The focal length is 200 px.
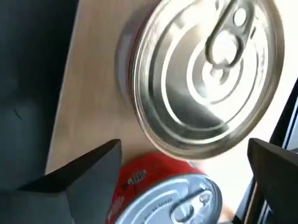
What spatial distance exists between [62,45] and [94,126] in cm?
6.5

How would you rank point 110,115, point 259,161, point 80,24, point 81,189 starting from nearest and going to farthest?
point 81,189 < point 259,161 < point 80,24 < point 110,115

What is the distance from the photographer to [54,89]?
16.0 centimetres

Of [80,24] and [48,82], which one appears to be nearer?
[80,24]

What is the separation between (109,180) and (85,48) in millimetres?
75

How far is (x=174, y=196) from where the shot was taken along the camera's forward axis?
0.142 m

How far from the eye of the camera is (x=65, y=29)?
149 millimetres

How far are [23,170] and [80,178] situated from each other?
0.134 meters

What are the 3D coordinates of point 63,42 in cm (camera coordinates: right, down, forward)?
(-6.1, -5.0, 15.2)

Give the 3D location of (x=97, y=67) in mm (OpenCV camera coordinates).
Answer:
(-31, -27, 126)

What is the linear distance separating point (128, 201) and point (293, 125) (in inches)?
10.09

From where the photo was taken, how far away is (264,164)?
0.281 feet

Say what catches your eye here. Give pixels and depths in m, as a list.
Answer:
- red-labelled tin (171, 193): 0.139 m

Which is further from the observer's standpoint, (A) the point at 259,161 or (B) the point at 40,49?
(B) the point at 40,49

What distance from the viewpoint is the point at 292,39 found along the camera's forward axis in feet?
0.583

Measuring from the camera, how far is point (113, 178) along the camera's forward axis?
96 mm

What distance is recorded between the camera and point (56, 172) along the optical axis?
0.232 feet

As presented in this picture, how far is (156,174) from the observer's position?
138mm
